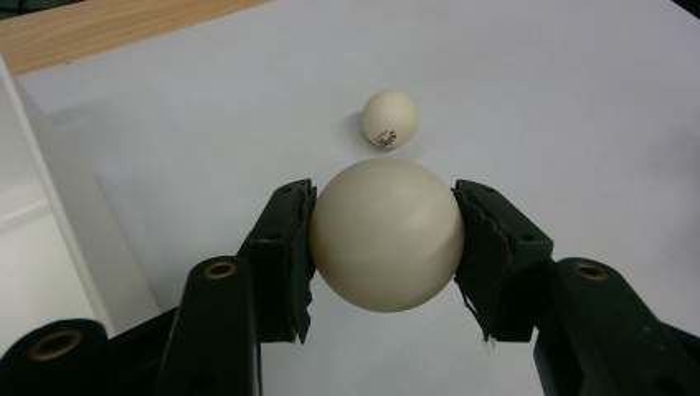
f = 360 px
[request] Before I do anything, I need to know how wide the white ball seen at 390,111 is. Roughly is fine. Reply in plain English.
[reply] A gripper closing on the white ball seen at 390,111 needs an opening of about 0.04 m.
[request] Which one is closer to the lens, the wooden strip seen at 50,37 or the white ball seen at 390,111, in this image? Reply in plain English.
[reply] In this photo, of the wooden strip seen at 50,37 and the white ball seen at 390,111, the one closer to the camera is the white ball.
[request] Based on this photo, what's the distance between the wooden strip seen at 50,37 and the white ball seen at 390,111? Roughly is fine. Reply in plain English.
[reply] Taking depth into account, the wooden strip seen at 50,37 and the white ball seen at 390,111 are 0.30 m apart.
